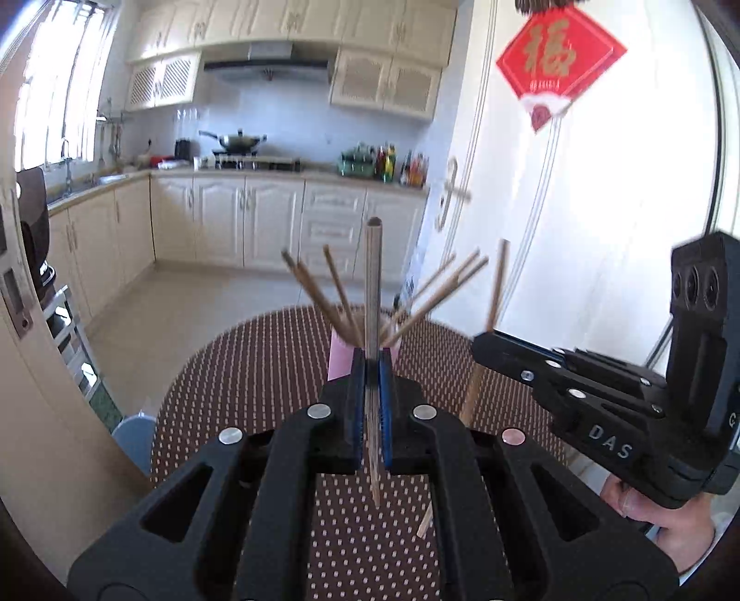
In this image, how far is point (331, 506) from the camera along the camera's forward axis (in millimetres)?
204

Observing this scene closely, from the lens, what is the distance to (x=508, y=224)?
634 millimetres

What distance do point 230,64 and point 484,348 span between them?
212.0 centimetres

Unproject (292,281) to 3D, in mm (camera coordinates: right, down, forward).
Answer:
(-560, -33, 1944)

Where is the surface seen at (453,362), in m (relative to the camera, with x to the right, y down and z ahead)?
(0.127, 0.119, 0.427)

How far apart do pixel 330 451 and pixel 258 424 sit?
0.863ft

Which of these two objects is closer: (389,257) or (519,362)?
(519,362)

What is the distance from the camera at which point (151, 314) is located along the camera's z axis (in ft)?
4.291

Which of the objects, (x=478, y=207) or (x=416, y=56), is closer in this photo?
(x=478, y=207)

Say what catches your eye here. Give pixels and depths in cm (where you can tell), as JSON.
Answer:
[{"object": "table", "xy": [259, 370], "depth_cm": 34.4}, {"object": "pink cup", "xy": [340, 361]}]

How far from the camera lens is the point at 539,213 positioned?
0.536m

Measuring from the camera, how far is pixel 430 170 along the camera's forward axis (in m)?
1.851

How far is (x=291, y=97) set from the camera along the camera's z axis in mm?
1776

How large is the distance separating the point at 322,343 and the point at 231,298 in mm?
1457

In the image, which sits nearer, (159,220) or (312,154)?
(159,220)

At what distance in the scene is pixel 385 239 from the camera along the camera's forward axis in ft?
6.216

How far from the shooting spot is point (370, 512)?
20.3 cm

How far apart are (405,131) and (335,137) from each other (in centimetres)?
54.1
